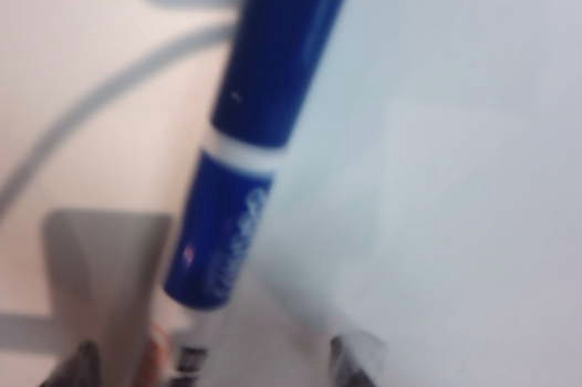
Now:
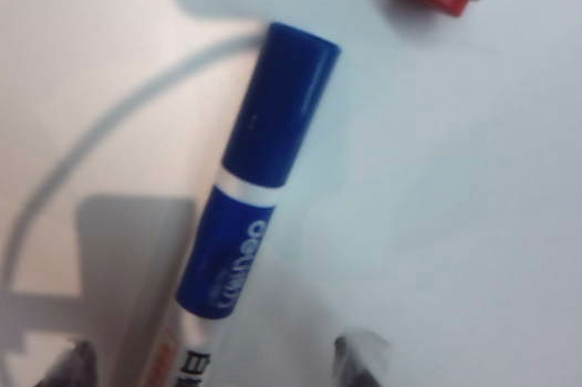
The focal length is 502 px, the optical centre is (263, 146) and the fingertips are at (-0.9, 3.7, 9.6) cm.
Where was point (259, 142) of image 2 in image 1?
[256, 90]
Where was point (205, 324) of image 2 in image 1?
[200, 316]
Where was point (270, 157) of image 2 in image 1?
[270, 109]
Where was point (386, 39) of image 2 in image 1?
out of view
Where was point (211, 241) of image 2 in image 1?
[199, 221]
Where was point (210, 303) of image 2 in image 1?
[206, 291]
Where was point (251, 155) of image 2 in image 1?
[247, 109]
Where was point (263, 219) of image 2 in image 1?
[262, 187]
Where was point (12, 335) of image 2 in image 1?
out of view
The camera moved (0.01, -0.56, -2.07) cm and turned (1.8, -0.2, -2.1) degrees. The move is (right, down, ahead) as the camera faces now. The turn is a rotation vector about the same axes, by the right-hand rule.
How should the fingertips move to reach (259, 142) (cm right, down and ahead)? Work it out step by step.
In image 1: (256, 90)
Lens distortion: small
Without the rotation = (256, 90) rotated by (-1.8, 0.2, 2.1) degrees = (260, 106)
Shift in y = 106 - 142 = -36 px
Pixels from centre = 106 - 146 = -40 px
Depth = (focal length * move down - pixels from centre * move ahead) / shift = (502 * (-0.56) - (-40) * (-2.07)) / (-36) = (-281.12 - 82.8) / (-36) = -363.92 / (-36) = 10.1 cm
Right of the camera = (x - centre x) * depth / focal length = (259 - 263) * 10.1 / 502 = -0.1 cm
Down from the camera = (y - centre y) * depth / focal length = (142 - 146) * 10.1 / 502 = -0.1 cm
Offset = (right, down, depth) - fingertips = (-0.1, -0.1, 10.1) - (-0.9, 3.7, 9.6) = (0.8, -3.8, 0.5) cm
Between the fingers? no
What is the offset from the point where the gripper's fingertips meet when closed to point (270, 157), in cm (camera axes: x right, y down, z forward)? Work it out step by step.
In image 1: (270, 109)
Lens distortion: small
Without the rotation = (270, 109) rotated by (-1.8, 0.2, 2.1) degrees = (273, 125)
Shift in y = 125 - 157 = -32 px
Pixels from centre = 125 - 146 = -21 px
Depth = (focal length * move down - pixels from centre * move ahead) / shift = (502 * (-0.56) - (-21) * (-2.07)) / (-32) = (-281.12 - 43.47) / (-32) = -324.59 / (-32) = 10.1 cm
Right of the camera = (x - centre x) * depth / focal length = (270 - 263) * 10.1 / 502 = 0.1 cm
Down from the camera = (y - centre y) * depth / focal length = (157 - 146) * 10.1 / 502 = 0.2 cm
Offset = (right, down, depth) - fingertips = (0.1, 0.2, 10.1) - (-0.9, 3.7, 9.6) = (1.0, -3.5, 0.5) cm
Between the fingers? no
